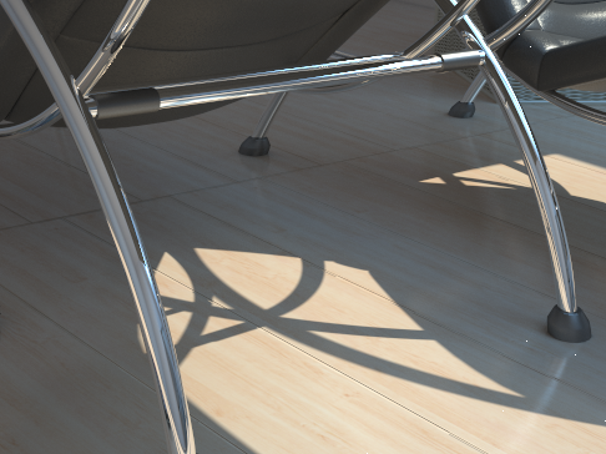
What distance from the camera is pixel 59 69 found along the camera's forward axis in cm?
138

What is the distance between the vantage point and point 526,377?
166cm

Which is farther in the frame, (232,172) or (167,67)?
(232,172)

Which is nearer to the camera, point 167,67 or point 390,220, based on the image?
point 167,67

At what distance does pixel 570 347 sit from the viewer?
176cm

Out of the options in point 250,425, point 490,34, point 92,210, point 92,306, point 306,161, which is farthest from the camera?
point 306,161

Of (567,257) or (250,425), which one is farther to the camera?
(567,257)

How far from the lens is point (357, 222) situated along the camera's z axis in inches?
90.2

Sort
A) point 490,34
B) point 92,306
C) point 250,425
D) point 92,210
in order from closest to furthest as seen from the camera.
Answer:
1. point 250,425
2. point 92,306
3. point 490,34
4. point 92,210

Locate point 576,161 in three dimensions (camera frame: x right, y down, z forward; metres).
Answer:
(0.70, -0.17, 2.81)

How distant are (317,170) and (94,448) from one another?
1.30 metres

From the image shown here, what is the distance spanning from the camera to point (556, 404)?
5.19ft

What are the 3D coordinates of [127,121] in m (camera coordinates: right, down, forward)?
(-0.30, -0.18, 1.91)

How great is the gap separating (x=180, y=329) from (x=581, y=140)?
162 cm

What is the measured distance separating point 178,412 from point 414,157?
5.12ft

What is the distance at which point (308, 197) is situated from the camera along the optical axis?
2.43 metres

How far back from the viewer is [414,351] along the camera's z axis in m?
1.73

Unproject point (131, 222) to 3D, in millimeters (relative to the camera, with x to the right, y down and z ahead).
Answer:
(-202, -5, 1330)

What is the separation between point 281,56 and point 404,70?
31 centimetres

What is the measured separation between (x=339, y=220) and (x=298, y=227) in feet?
0.33

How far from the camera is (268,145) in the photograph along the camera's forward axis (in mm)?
2718

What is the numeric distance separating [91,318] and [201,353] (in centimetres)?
22

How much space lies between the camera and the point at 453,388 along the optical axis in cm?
162
